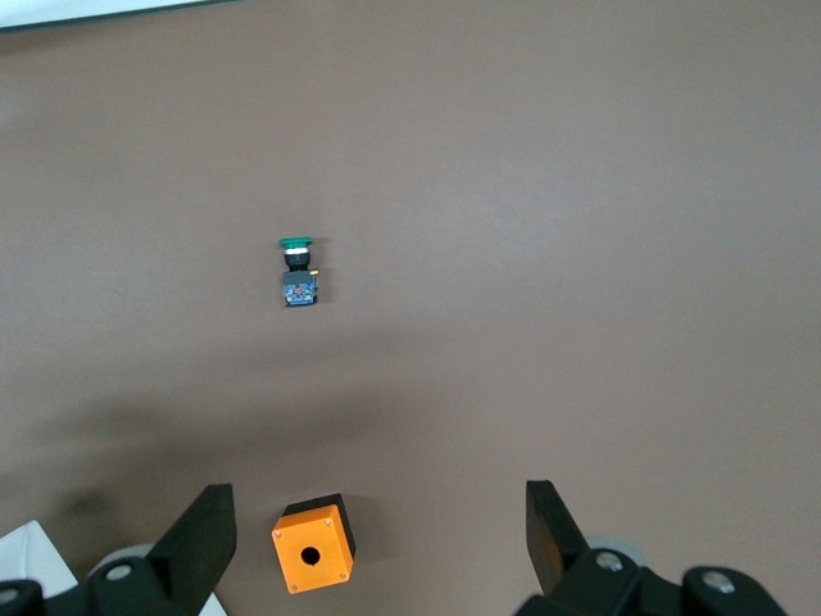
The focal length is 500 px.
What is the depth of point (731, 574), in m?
0.10
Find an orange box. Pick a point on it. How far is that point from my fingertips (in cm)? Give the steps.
Where the fingertips would meet: pixel (380, 490), depth ≈ 16.4 cm
Orange box: pixel (312, 535), depth ≈ 56.0 cm
Ahead = object depth - fingertip depth = 56.0 - 16.4 = 39.6 cm
Right of the fingertips ≈ -10.4 cm
Down from the fingertips ≈ 19.6 cm
Straight-line distance = sqrt(ahead^2 + right^2 + down^2) = sqrt(39.6^2 + (-10.4)^2 + 19.6^2) = 45.4 cm
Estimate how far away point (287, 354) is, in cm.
60.6
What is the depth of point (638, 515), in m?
0.61
